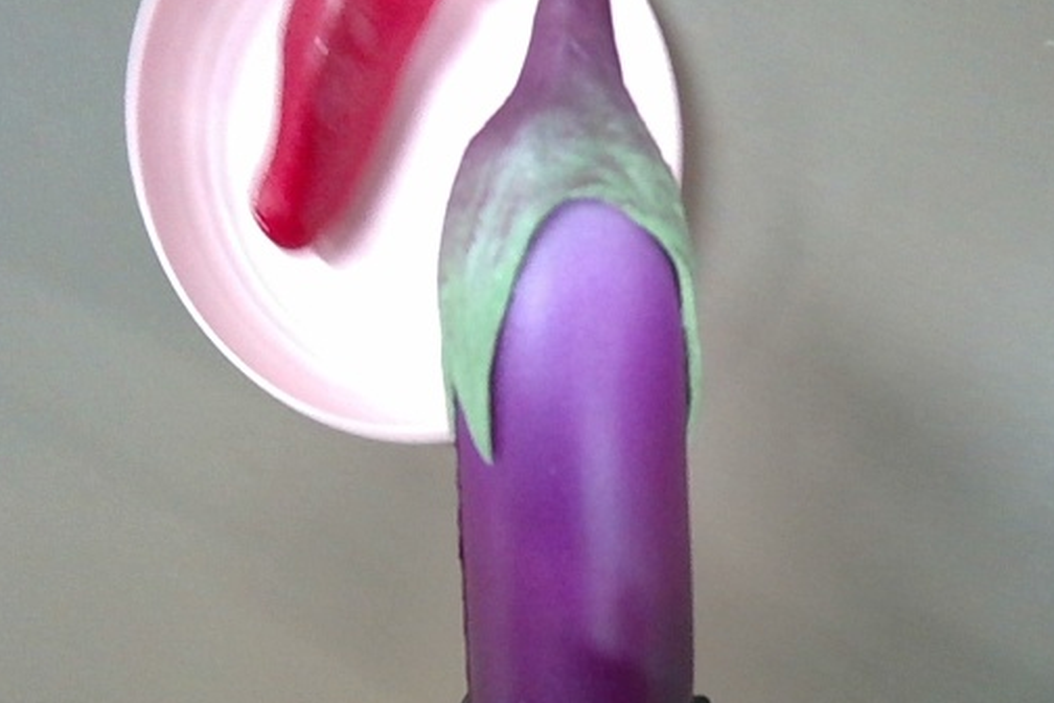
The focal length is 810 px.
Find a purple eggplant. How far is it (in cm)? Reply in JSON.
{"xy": [567, 289], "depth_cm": 10.4}
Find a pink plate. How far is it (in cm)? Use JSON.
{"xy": [329, 325], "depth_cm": 31.2}
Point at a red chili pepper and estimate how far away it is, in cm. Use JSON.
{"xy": [362, 7], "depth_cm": 25.6}
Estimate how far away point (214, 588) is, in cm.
35.7
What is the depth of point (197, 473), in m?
0.344
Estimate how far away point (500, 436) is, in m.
0.110
